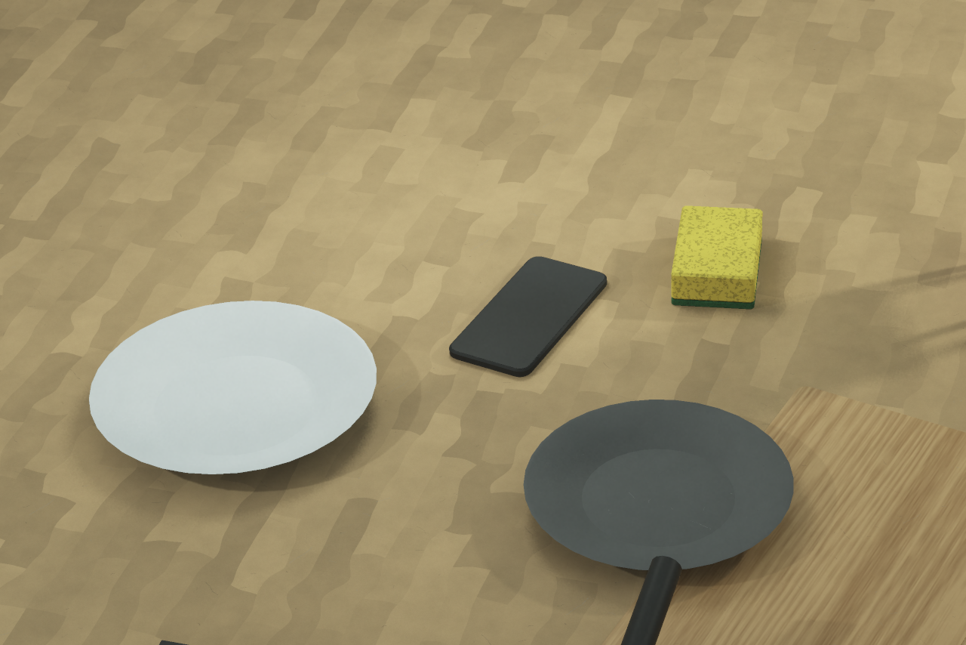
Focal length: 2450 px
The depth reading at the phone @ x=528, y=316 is 2.0 m.
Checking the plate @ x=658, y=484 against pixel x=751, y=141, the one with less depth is the plate @ x=658, y=484.
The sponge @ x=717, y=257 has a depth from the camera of 2.0 m.
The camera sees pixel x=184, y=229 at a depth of 2.2 m.
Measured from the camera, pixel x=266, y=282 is 2.1 m away.
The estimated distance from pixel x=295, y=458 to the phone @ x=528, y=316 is 0.3 m.
